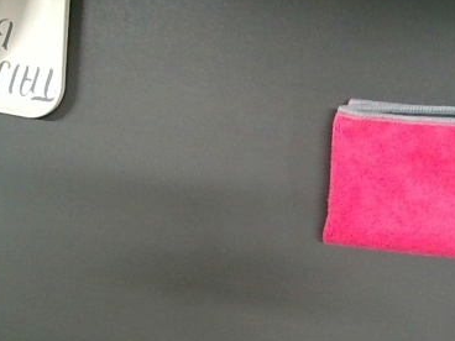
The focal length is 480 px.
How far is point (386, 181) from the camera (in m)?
0.390
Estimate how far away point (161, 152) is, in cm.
44.0
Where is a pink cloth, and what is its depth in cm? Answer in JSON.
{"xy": [407, 171], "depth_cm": 38.6}
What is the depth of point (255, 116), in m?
0.417
